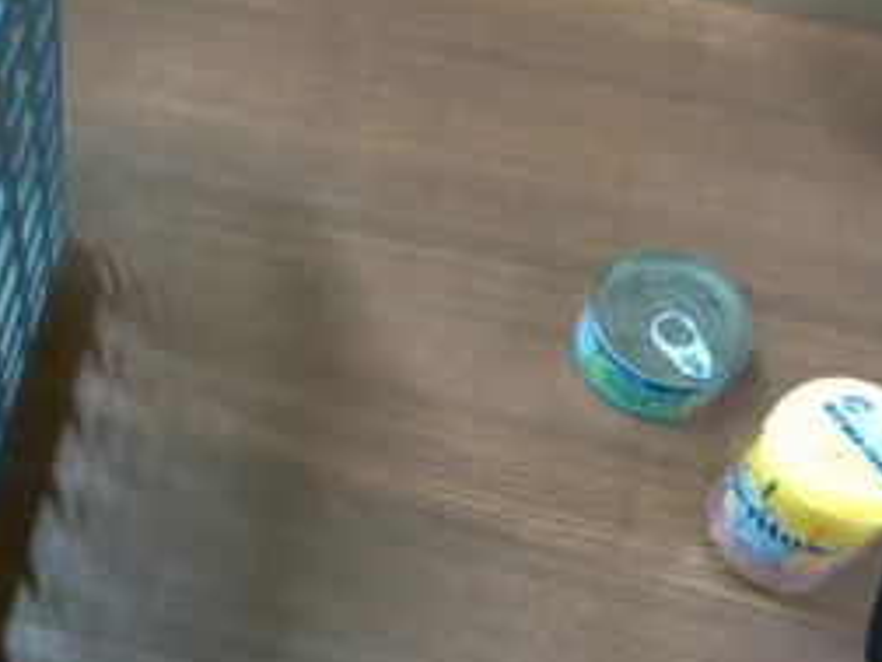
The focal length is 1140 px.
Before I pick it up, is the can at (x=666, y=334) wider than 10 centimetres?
No.
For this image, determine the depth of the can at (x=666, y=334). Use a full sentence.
The camera is separated from the can at (x=666, y=334) by 0.517 metres.
